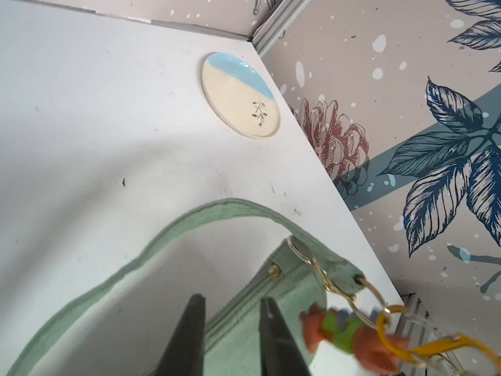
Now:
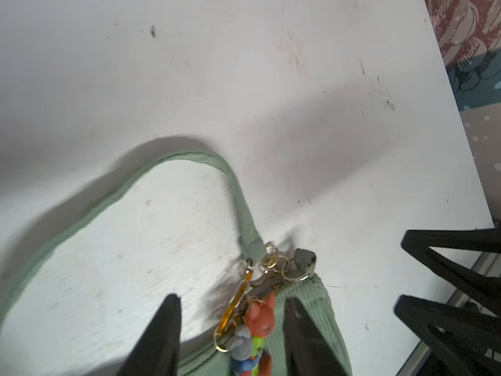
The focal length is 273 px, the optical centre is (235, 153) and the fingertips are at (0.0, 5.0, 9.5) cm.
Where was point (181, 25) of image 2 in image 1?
[142, 176]
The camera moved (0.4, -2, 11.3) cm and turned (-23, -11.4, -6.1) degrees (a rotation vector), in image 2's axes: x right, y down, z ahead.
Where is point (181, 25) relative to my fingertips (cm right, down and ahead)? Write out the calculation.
Same point in image 1: (142, 176)
Lens distortion: small, but non-square pixels can throw off triangulation
Depth ≈ 24.7 cm
Right of the camera ≈ -4.9 cm
Down from the camera ≈ -10.8 cm
Offset = (right, down, depth) - fingertips = (-4.9, -10.8, 24.7) - (0.0, 5.0, 9.5) = (-4.9, -15.8, 15.2) cm
Between the fingers? no
